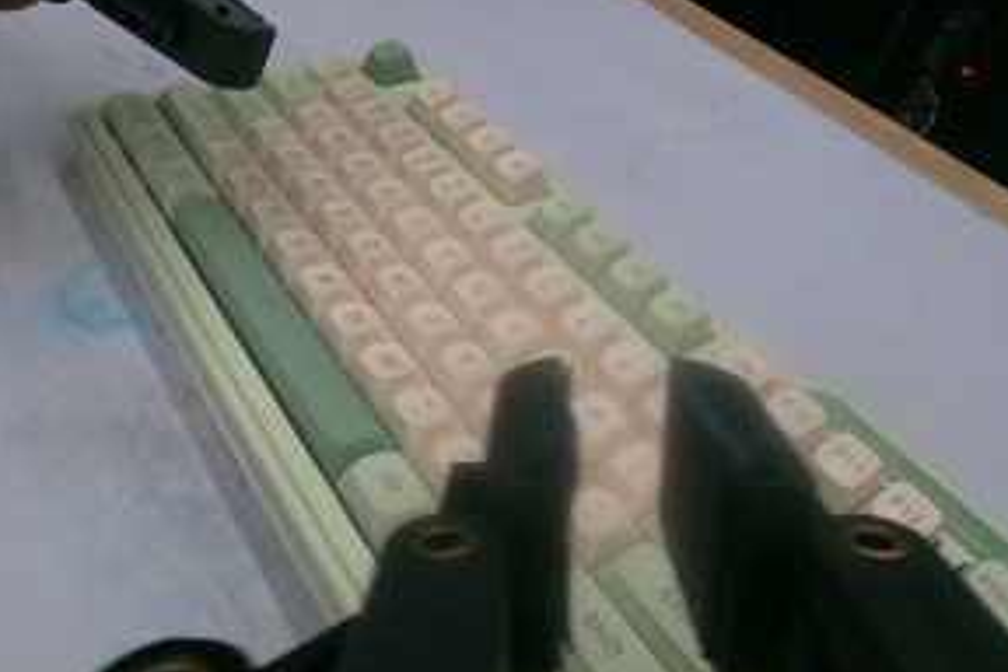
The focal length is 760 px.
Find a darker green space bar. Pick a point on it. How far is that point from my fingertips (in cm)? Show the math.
Where the fingertips would meet: pixel (614, 460), depth: about 11.2 cm
Darker green space bar: pixel (341, 432), depth: about 18.5 cm
Ahead = object depth - fingertip depth = 18.5 - 11.2 = 7.3 cm
Right of the fingertips: about -6.0 cm
Down from the fingertips: about -0.1 cm
Total distance = sqrt(ahead^2 + right^2 + down^2) = sqrt(7.3^2 + (-6.0)^2 + (-0.1)^2) = 9.4 cm
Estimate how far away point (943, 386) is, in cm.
29.0
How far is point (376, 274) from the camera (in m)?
0.224
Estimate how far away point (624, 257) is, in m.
0.245
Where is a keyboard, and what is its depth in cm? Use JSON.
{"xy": [372, 253], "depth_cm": 23.1}
